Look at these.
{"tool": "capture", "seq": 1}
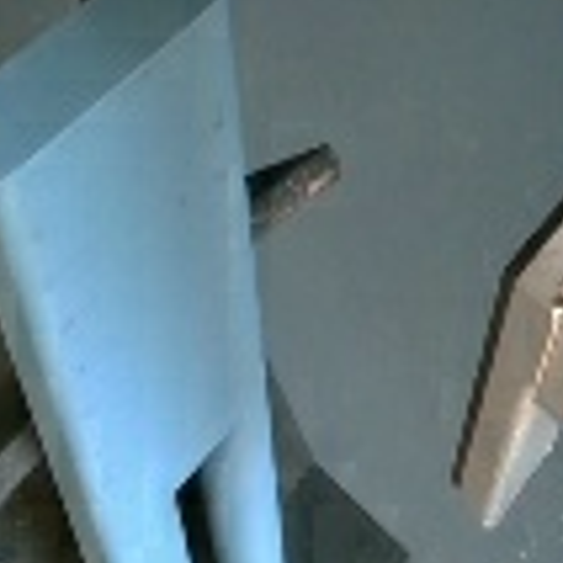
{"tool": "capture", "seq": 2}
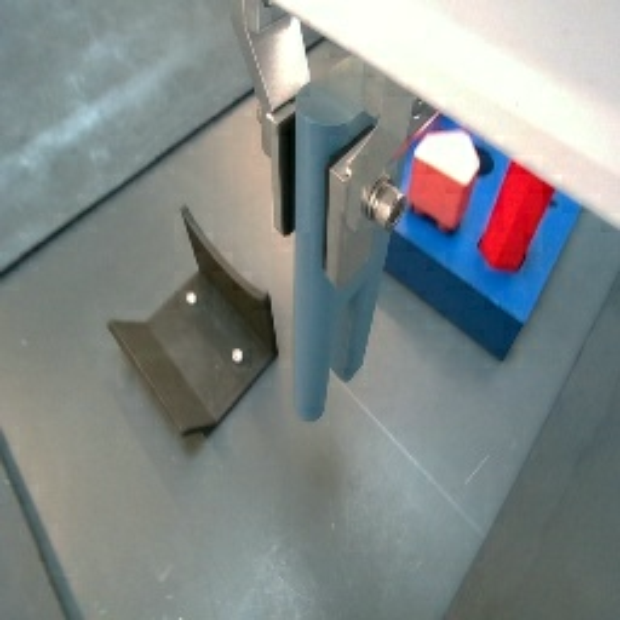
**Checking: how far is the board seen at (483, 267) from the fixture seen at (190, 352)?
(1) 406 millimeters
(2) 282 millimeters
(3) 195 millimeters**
2

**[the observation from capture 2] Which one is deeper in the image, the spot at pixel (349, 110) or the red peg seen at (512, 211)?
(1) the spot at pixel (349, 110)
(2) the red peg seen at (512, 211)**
2

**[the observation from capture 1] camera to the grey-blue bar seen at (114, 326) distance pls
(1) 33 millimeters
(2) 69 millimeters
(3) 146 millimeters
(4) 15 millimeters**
3

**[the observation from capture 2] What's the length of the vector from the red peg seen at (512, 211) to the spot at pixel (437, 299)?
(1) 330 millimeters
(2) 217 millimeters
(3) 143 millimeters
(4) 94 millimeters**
4

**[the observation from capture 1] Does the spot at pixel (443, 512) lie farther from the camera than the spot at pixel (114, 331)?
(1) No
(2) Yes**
2

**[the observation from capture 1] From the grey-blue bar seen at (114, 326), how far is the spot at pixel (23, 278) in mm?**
21 millimeters.

